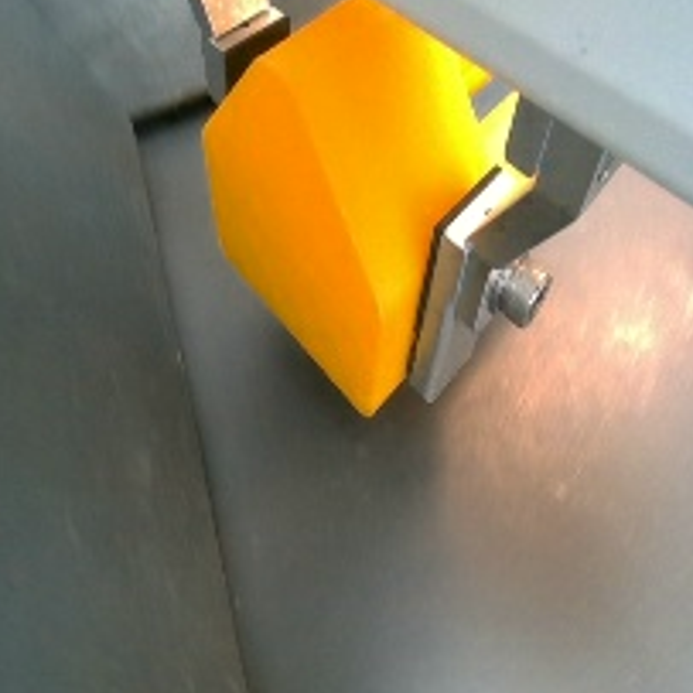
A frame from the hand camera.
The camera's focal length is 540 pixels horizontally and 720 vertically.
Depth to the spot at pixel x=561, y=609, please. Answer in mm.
129
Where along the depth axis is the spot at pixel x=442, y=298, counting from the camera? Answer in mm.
119
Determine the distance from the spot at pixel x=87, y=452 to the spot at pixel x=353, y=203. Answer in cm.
7.1
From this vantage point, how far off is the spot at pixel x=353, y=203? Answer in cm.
11.6
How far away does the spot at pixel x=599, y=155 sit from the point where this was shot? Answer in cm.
9.5
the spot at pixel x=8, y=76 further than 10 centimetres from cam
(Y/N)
Y.
